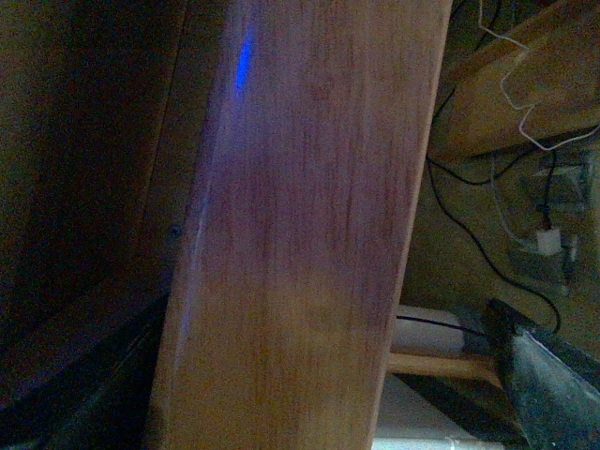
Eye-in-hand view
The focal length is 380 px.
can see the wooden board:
yes
